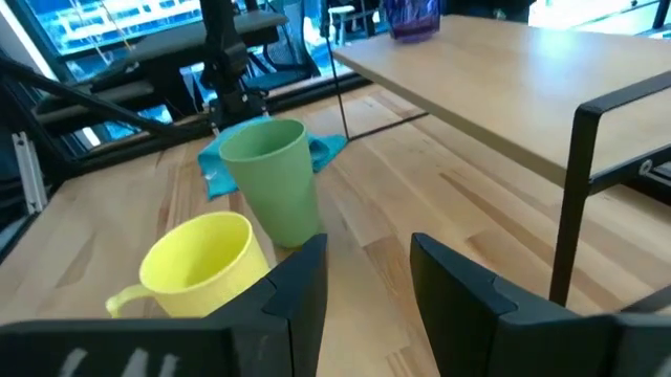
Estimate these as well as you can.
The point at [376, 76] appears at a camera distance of 35.2 cm.
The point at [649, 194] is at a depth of 33.8 cm.
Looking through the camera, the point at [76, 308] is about 36.6 cm away.
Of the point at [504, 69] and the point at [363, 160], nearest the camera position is the point at [504, 69].
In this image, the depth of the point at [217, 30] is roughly 60.0 cm.
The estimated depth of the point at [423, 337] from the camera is 26.4 cm.
